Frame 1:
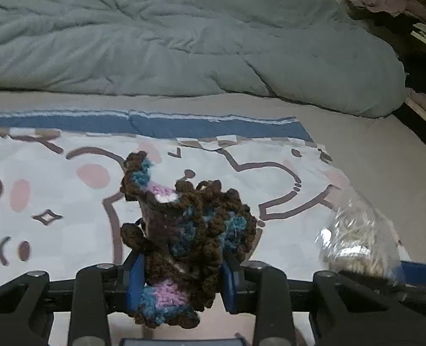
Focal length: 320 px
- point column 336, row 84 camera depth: 90.2 cm
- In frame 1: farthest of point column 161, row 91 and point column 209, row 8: point column 209, row 8
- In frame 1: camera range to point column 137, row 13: 74.4 cm
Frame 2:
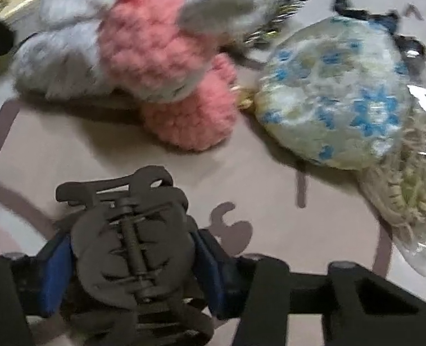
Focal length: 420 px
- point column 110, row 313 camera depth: 12.4 cm
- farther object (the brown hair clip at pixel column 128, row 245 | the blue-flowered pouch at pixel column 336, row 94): the blue-flowered pouch
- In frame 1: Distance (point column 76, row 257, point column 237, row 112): 49.3 cm
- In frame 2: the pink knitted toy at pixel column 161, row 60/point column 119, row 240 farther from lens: the pink knitted toy at pixel column 161, row 60
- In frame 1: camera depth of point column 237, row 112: 70.4 cm
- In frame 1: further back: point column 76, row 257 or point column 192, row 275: point column 76, row 257
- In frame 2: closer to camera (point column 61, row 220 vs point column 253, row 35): point column 61, row 220
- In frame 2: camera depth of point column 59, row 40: 21.3 cm
